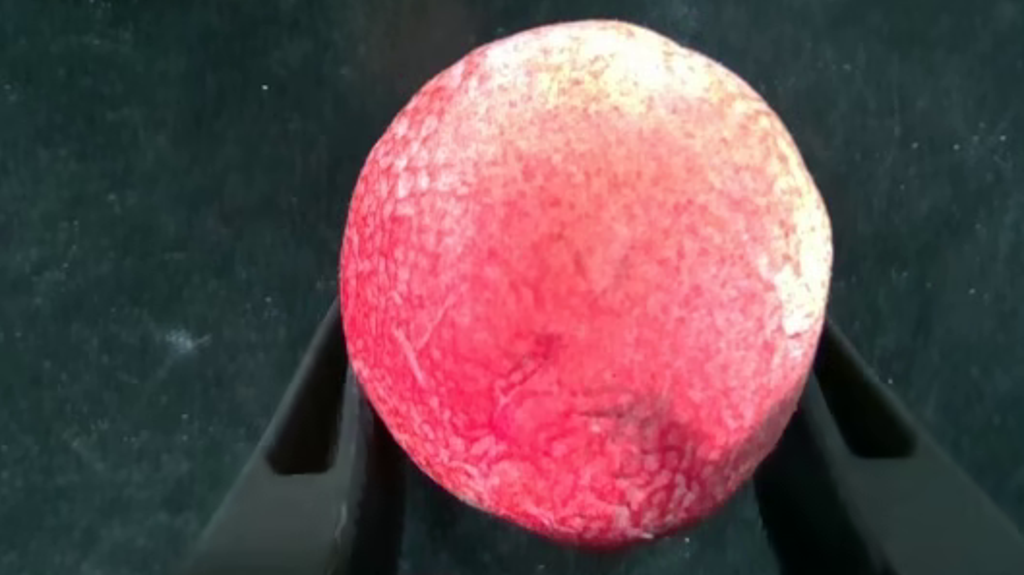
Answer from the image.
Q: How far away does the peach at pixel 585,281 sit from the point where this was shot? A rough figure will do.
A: Around 0.06 metres
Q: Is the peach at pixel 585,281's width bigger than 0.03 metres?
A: Yes
